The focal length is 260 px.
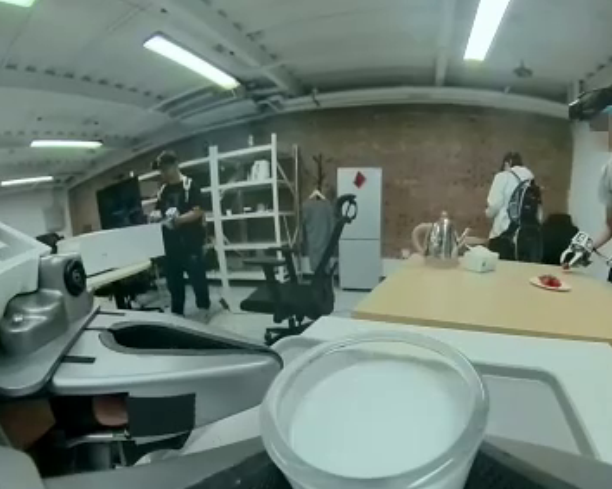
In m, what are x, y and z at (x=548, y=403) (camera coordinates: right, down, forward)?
(0.248, 0.160, 0.160)

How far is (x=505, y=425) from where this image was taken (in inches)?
6.11

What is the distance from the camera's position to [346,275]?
324.7cm

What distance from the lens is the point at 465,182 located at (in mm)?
2976

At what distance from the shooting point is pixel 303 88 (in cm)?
361.6

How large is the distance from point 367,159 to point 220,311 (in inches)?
103.00

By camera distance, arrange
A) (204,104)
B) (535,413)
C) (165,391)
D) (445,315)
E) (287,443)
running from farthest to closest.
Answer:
(204,104) > (445,315) > (535,413) > (165,391) > (287,443)

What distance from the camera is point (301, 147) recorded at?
3851mm

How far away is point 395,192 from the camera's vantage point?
3393mm

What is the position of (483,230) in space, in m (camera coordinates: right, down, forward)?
(2.247, -0.280, 2.922)

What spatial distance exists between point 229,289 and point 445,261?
130.64 inches

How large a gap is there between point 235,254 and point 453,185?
11.288 ft

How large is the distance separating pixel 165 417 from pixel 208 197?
445.7 cm

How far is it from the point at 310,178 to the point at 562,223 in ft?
11.198

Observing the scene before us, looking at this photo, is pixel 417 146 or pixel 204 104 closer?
pixel 417 146

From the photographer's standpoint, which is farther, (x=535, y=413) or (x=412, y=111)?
(x=412, y=111)

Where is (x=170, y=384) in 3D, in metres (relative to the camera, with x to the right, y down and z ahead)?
(-0.060, 0.054, 0.101)

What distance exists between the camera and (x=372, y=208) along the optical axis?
3.009m

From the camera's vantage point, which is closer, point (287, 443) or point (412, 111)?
point (287, 443)

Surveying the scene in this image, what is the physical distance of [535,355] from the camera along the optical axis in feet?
0.912

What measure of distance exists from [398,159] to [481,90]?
1.325 metres

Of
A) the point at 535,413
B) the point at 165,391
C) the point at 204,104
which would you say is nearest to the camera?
the point at 165,391

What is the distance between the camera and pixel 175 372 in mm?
104
